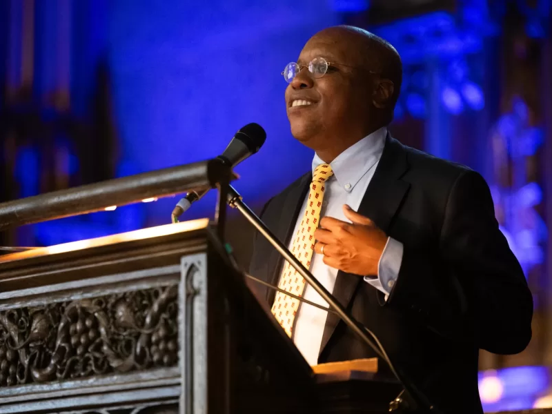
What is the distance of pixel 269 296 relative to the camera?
168 inches

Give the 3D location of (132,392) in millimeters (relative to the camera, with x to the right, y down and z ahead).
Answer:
(-229, 295, 2564)

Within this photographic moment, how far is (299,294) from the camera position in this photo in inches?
159

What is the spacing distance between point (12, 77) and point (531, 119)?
390 centimetres

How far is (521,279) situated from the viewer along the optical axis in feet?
11.9

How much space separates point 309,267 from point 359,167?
39 centimetres

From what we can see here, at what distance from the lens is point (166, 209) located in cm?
899

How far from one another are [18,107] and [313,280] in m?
6.92

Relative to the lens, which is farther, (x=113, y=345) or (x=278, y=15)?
(x=278, y=15)

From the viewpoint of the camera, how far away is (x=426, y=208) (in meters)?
3.86

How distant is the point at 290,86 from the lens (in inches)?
173

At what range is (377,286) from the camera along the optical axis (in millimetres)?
3481

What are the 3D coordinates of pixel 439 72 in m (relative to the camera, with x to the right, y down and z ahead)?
(0.72, -0.60, 7.15)

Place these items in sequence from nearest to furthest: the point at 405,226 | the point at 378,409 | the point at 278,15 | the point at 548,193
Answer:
the point at 378,409, the point at 405,226, the point at 548,193, the point at 278,15

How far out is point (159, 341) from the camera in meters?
2.54

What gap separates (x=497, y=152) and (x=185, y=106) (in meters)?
2.85

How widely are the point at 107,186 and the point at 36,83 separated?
7071 mm

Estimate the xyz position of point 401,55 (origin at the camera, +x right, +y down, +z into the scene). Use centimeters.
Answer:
(57, -69, 732)

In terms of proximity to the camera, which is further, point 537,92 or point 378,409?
point 537,92

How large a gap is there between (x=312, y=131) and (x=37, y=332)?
5.38ft

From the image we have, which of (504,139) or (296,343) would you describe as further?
(504,139)

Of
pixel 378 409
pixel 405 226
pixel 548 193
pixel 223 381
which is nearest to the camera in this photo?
pixel 223 381

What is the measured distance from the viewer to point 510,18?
275 inches
